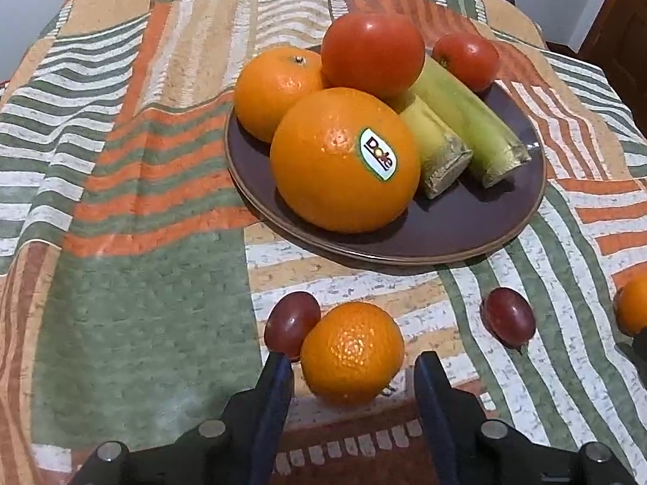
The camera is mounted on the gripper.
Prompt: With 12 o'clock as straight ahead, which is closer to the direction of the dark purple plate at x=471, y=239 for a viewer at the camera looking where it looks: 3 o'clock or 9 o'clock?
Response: 3 o'clock

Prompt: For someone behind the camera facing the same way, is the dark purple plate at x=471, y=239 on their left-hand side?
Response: no

